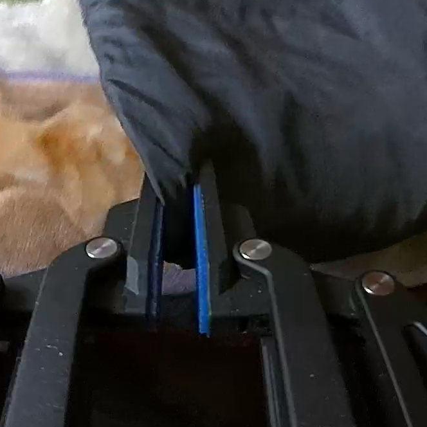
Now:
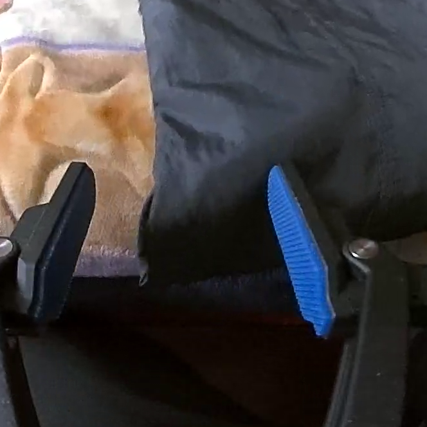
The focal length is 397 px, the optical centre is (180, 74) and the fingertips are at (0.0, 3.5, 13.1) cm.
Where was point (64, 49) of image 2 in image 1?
[11, 78]
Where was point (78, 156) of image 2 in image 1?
[16, 183]
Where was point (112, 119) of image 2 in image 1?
[51, 148]
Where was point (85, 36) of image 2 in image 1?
[33, 66]
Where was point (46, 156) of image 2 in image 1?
out of view
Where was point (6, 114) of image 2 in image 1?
out of view
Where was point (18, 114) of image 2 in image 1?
out of view
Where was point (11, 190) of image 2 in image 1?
out of view
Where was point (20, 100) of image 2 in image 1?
out of view
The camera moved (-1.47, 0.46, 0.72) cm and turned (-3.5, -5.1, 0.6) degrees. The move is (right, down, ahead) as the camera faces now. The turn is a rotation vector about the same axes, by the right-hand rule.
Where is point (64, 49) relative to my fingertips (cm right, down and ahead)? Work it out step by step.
In image 1: (11, 78)
Lens distortion: too large to triangulate
Estimated depth ≈ 24.4 cm
Right of the camera ≈ -7.3 cm
Down from the camera ≈ -1.6 cm
Offset = (right, down, depth) - fingertips = (-7.3, -1.6, 24.4) - (0.0, 3.5, 13.1) = (-7.3, -5.1, 11.3) cm
Between the fingers? no
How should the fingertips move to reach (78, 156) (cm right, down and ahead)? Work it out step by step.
In image 1: (16, 183)
Lens distortion: too large to triangulate
Estimated depth ≈ 17.3 cm
Right of the camera ≈ -4.6 cm
Down from the camera ≈ 3.7 cm
Offset = (right, down, depth) - fingertips = (-4.6, 3.7, 17.3) - (0.0, 3.5, 13.1) = (-4.6, 0.2, 4.2) cm
Between the fingers? no
